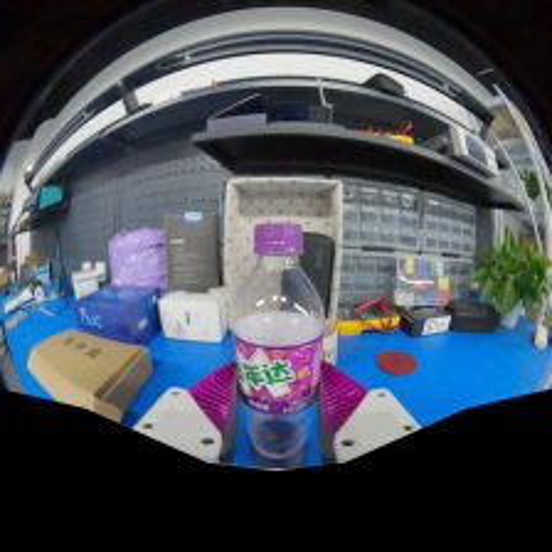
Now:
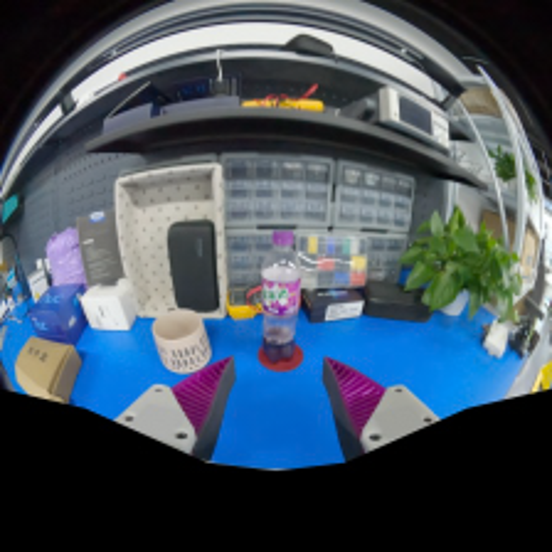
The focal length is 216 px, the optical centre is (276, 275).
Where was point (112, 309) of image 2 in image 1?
[204, 316]
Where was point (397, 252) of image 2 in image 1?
[467, 275]
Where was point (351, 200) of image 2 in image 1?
[433, 227]
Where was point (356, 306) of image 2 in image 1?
[444, 321]
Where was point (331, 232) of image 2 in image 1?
[421, 256]
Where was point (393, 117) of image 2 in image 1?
[463, 151]
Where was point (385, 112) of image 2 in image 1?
[457, 147]
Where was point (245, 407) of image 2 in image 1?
hidden
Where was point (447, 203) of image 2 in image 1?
[494, 230]
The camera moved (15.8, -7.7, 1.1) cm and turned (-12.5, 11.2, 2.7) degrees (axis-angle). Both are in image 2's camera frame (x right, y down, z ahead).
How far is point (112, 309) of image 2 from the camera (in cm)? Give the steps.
In image 1: (204, 316)
Lens distortion: too large to triangulate
Depth by eye ≈ 39.3 cm
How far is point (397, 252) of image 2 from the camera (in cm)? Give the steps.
In image 1: (467, 275)
Lens distortion: too large to triangulate
Depth by eye ≈ 61.0 cm
